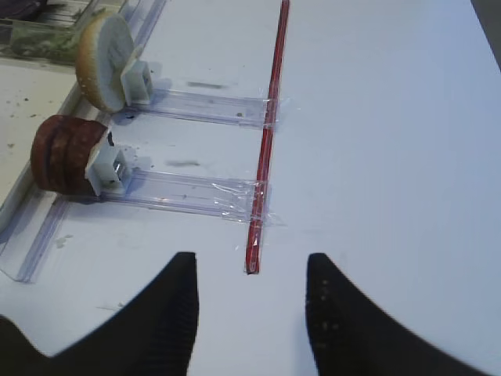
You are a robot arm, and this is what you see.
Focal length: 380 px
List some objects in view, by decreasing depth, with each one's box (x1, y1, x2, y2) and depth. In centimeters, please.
clear plastic strip: [133, 0, 167, 45], 46.5 cm
clear plastic strip: [123, 89, 270, 129], 40.3 cm
white plastic block: [121, 46, 153, 106], 36.4 cm
clear plastic strip: [68, 170, 265, 222], 33.8 cm
bread bun: [76, 12, 135, 113], 32.8 cm
dark red strip: [246, 0, 290, 274], 32.5 cm
clear plastic strip: [16, 197, 69, 283], 31.7 cm
white plastic block: [85, 129, 132, 196], 30.3 cm
brown burger patty: [64, 121, 107, 194], 29.3 cm
brown burger patty: [31, 115, 67, 190], 29.1 cm
brown burger patty: [48, 118, 85, 194], 29.0 cm

